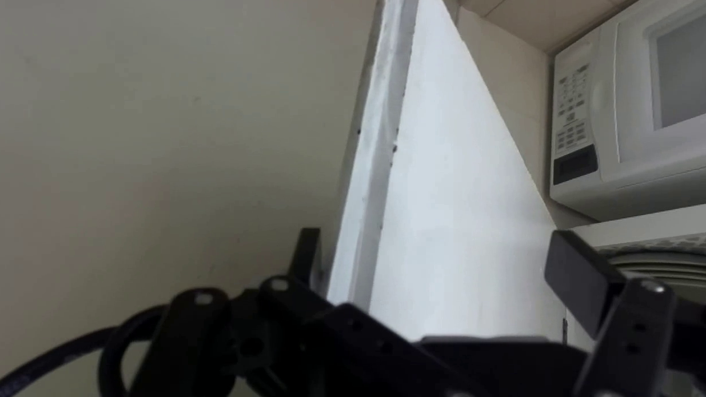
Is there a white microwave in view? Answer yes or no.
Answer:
Yes.
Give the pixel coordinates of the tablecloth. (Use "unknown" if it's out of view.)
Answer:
unknown
